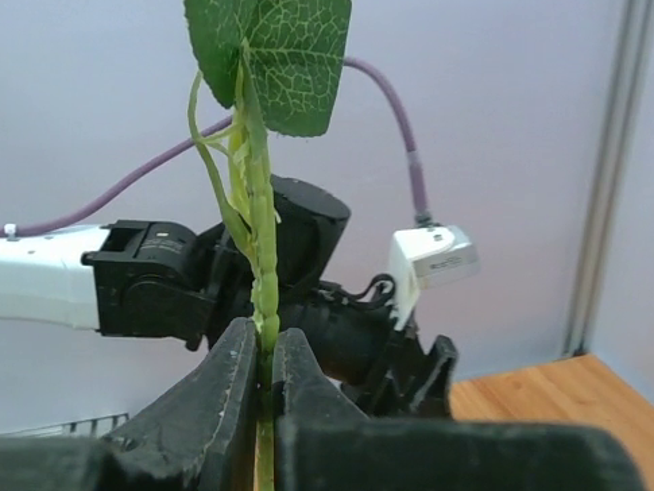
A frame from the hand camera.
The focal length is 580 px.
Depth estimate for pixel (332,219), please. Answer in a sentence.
The distance between the lens and pixel (332,219) is 14.3 inches.
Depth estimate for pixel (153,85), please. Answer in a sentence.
The distance between the lens and pixel (153,85) is 26.1 inches.
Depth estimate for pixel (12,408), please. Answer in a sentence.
The distance between the lens and pixel (12,408) is 30.6 inches.
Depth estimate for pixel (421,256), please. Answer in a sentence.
The distance between the lens and pixel (421,256) is 14.7 inches.
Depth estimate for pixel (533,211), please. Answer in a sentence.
The distance between the lens and pixel (533,211) is 34.1 inches.
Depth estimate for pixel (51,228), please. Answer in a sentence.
The distance between the lens and pixel (51,228) is 15.2 inches.
